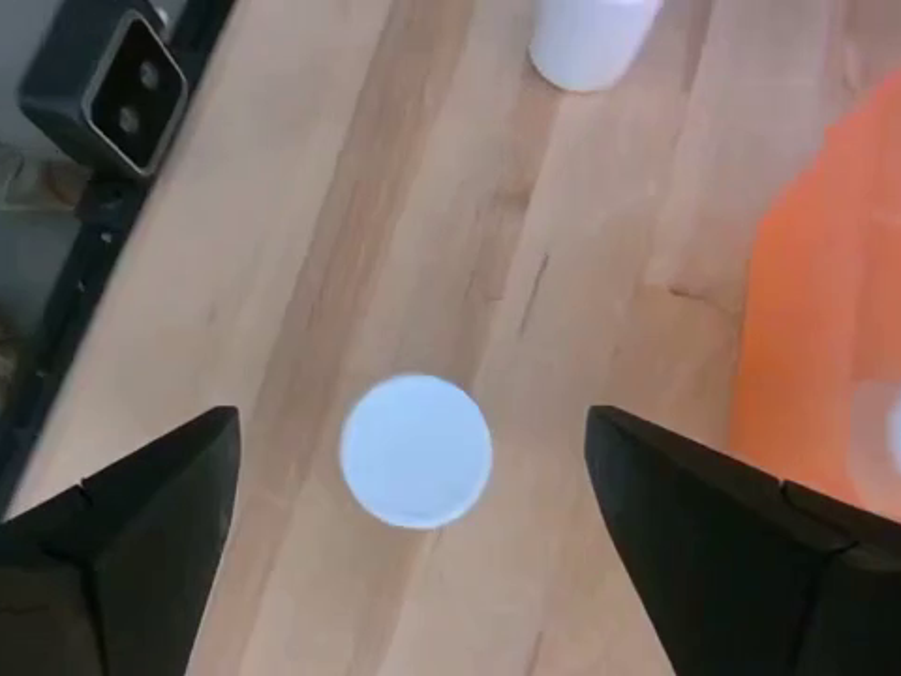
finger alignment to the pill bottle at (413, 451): left 0 millimeters, then down 20 millimeters
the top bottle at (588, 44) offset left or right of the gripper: right 65 millimeters
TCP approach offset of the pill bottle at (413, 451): 29 millimeters
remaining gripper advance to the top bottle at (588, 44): 138 millimeters
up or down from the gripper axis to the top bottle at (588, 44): up
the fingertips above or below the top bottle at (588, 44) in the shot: below
